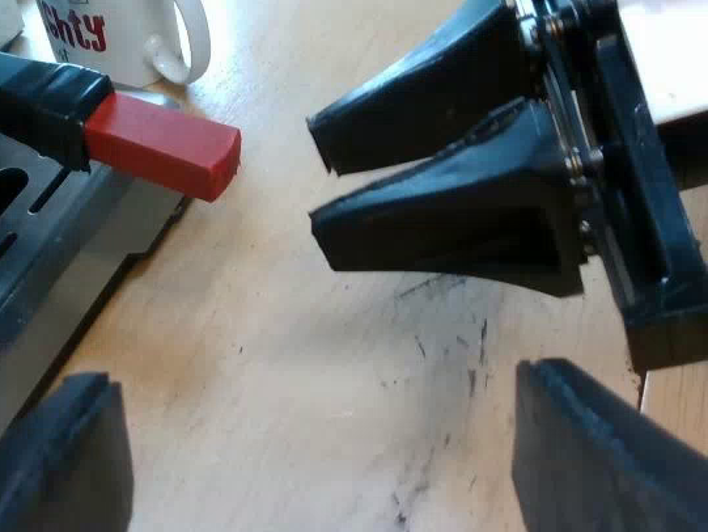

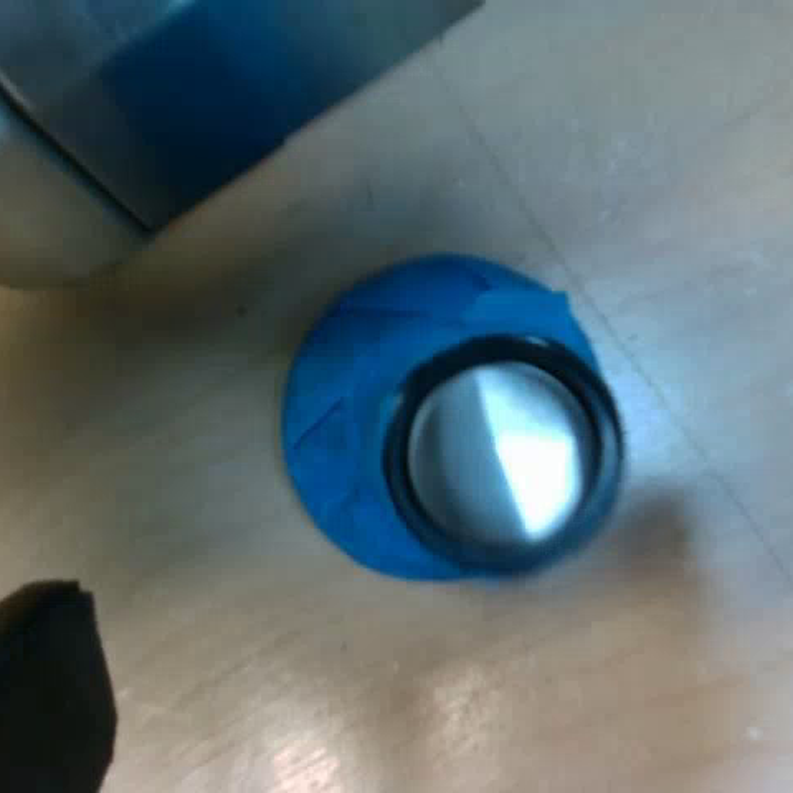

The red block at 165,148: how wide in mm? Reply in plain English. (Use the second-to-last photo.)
Probably around 24 mm.
